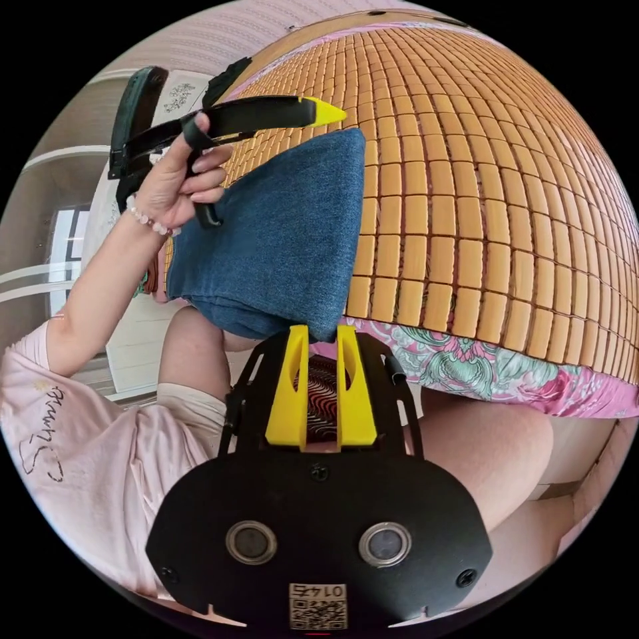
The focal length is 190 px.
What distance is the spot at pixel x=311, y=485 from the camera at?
~4.1 centimeters
